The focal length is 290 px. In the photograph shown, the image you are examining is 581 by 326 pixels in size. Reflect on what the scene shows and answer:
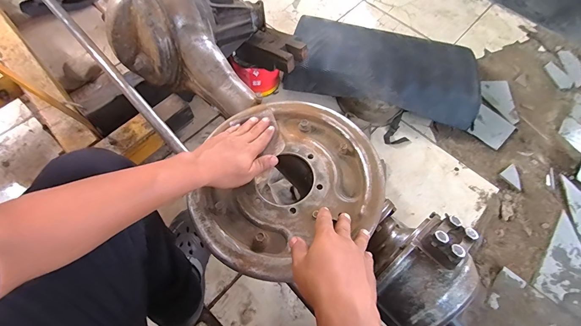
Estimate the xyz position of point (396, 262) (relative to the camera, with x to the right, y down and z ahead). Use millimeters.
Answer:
(146, 137, 406)

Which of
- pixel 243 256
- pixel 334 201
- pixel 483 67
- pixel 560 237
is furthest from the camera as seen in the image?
pixel 483 67

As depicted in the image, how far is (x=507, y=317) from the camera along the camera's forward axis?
710 mm

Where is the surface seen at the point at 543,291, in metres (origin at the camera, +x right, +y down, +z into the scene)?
(0.637, 0.323, 0.740)

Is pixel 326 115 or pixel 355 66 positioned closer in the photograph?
pixel 326 115

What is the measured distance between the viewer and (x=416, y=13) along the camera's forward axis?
115.2 centimetres

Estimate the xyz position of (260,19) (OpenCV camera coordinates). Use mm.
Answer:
(-81, -382, 783)

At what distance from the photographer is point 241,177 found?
1.401ft

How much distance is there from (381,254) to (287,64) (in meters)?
0.521

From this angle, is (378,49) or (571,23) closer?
(378,49)

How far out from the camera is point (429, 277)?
1.318 ft

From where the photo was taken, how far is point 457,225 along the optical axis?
0.411 meters

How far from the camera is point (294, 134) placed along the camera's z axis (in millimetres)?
513

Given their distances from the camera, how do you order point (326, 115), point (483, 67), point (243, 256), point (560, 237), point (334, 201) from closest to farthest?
point (243, 256) → point (334, 201) → point (326, 115) → point (560, 237) → point (483, 67)

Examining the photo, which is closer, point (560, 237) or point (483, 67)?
point (560, 237)

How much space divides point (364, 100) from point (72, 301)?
79.1cm

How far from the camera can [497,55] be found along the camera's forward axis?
1069 mm

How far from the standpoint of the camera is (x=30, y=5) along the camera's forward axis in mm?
1022

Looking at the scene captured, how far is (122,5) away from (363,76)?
617mm

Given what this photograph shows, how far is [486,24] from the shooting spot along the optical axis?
3.682ft

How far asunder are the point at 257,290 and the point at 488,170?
2.507ft

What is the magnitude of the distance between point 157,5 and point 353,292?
60.0cm

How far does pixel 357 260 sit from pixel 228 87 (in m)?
0.421
